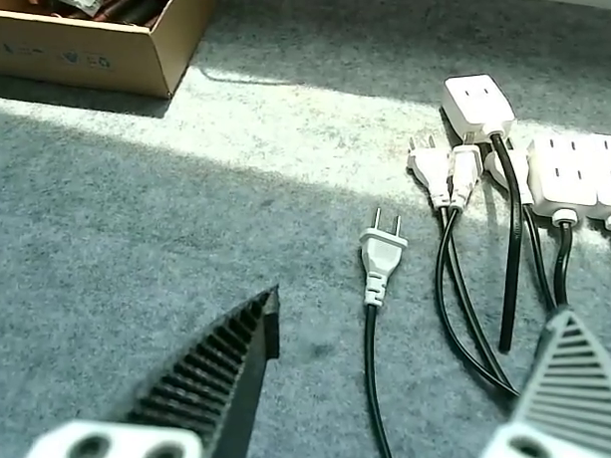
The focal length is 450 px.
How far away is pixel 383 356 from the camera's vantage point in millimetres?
209

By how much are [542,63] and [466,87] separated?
0.09 meters

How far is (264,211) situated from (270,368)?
0.09 metres

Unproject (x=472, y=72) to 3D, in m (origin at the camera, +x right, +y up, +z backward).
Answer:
(0.118, 0.110, -0.319)

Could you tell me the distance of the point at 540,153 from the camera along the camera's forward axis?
254mm

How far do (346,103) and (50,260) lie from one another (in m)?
0.20

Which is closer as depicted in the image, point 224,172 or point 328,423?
point 328,423

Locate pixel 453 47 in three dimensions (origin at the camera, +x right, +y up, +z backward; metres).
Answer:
(0.109, 0.134, -0.335)

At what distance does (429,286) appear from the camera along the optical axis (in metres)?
0.23

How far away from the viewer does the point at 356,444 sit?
7.47 inches

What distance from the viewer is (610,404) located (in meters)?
0.08

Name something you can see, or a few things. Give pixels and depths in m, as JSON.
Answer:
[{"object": "lone plug", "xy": [382, 254], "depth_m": 0.226}]

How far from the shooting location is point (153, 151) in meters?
0.28

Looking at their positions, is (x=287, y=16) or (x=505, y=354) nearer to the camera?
(x=505, y=354)

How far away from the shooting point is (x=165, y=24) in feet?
0.91

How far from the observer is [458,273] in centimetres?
22.9

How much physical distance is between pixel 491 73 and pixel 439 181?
0.12 metres
